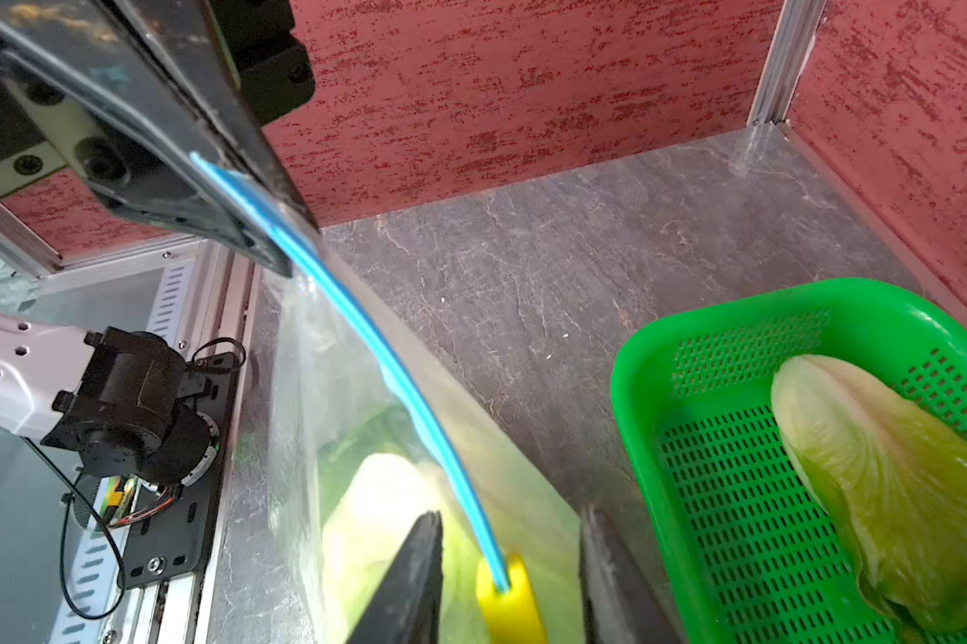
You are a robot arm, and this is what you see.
Measured against the claw, the shiny green perforated plastic basket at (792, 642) lies right.
Measured along the approach axis, the fingertips are short of the shiny green perforated plastic basket by 12.9cm.
Viewed through the wrist-mounted camera, the shiny green perforated plastic basket is displaced vertically from the gripper's boresight by 27.7cm down.
